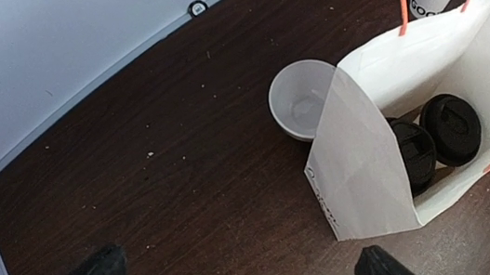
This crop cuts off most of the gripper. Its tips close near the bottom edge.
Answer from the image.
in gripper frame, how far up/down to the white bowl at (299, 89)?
81 millimetres down

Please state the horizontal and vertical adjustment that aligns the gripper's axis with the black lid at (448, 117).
234 millimetres right / 51 millimetres down

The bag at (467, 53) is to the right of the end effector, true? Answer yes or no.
Yes

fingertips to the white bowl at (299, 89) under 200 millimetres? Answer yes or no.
No

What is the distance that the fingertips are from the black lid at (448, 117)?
316 millimetres

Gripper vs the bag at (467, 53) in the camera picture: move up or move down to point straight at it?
Up

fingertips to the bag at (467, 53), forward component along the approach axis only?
219 millimetres

